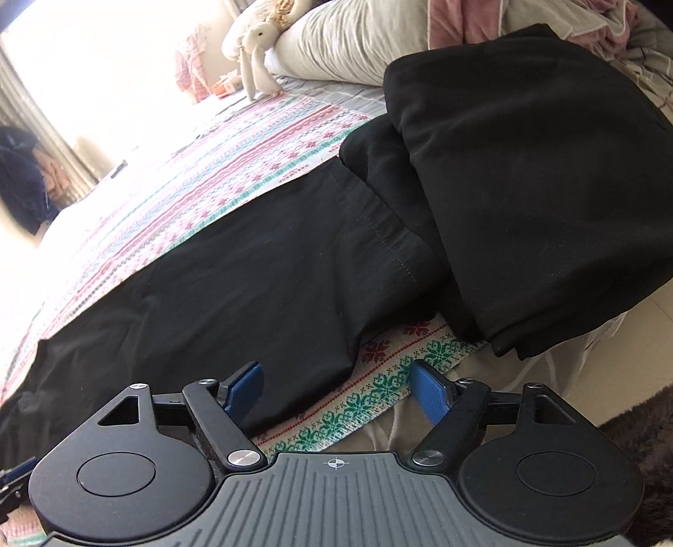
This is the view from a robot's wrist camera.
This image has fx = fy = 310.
What depth does the camera see the spot at (531,394) at? 7.6 cm.
Given 40 cm, is the spot at (327,333) nearer the camera than that? Return a boolean. True
Give me the range from the camera to the spot at (200,242). 32.9 cm.
